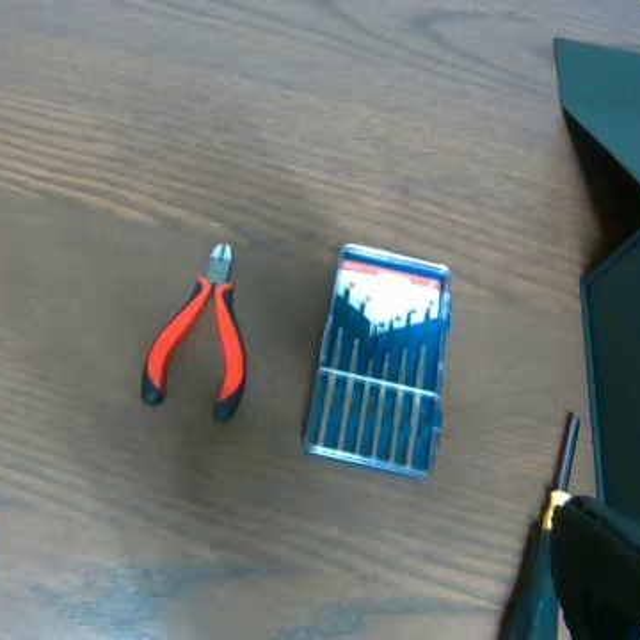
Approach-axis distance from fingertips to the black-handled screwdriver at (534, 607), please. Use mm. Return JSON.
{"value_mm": 125}
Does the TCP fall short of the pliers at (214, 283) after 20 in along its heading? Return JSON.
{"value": false}
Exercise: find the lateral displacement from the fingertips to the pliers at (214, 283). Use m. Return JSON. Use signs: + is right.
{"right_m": -0.034}
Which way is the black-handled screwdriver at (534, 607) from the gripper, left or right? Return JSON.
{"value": "right"}
